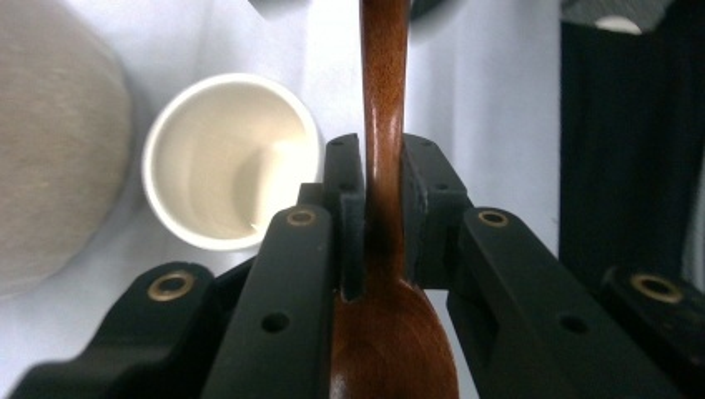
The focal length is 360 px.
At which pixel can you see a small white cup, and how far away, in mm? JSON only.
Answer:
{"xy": [228, 162], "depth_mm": 175}

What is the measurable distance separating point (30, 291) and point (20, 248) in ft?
0.251

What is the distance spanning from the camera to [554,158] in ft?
0.605

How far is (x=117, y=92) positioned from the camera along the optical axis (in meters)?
0.175

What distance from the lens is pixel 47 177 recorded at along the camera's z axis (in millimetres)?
139

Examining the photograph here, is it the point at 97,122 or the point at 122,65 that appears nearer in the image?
the point at 97,122

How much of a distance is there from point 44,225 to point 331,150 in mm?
127

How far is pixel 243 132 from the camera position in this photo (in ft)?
0.546

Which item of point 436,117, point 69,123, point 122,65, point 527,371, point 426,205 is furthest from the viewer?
point 122,65

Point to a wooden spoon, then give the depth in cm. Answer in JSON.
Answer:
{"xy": [384, 125], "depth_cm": 10.2}

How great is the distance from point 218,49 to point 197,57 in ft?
0.045

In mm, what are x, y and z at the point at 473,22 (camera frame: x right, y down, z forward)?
(68, -101, 203)

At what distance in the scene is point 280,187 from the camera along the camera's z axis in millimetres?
192

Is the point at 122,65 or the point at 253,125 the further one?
the point at 122,65

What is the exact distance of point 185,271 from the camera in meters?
0.067

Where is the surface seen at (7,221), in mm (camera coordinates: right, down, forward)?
(-127, 8, 132)

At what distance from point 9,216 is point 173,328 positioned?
0.126 meters

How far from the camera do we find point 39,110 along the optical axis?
0.130m

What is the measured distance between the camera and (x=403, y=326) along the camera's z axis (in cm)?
10.1
